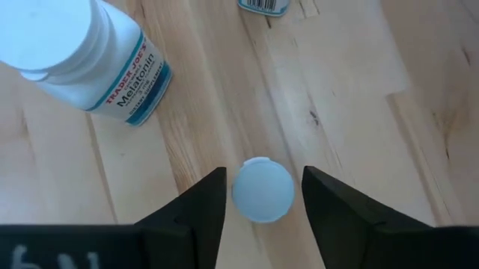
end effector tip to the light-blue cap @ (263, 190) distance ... 11mm
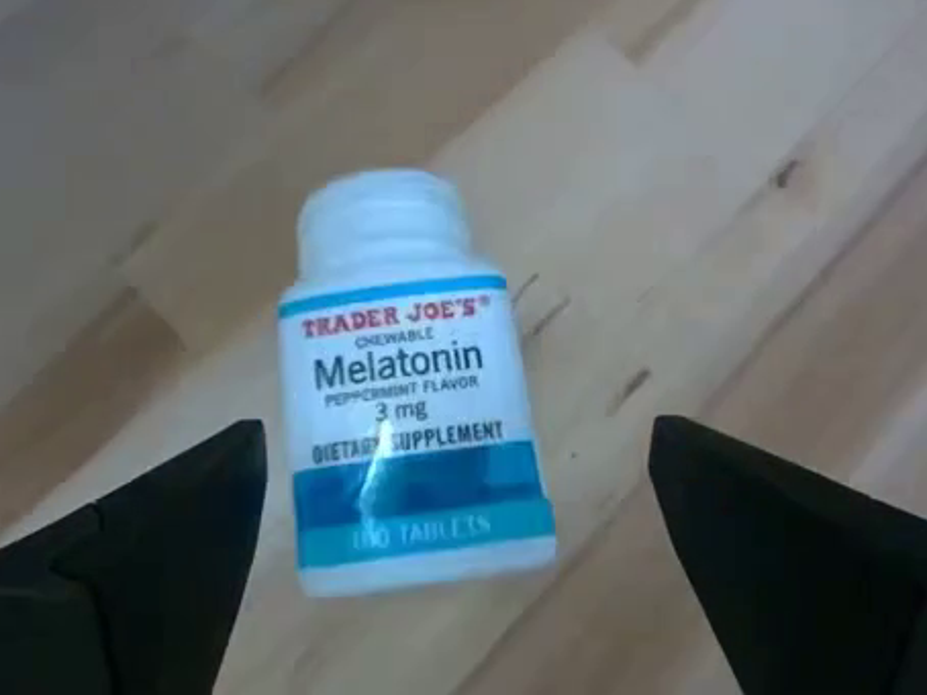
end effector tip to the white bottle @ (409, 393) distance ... 19mm
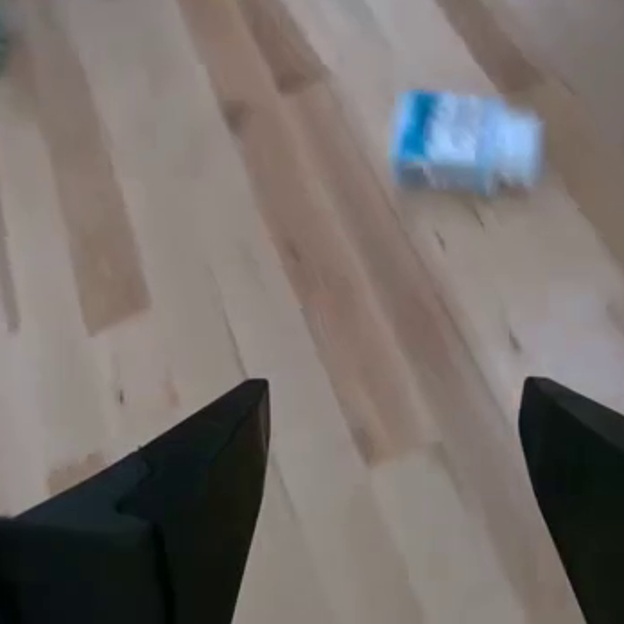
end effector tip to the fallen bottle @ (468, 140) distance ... 256mm
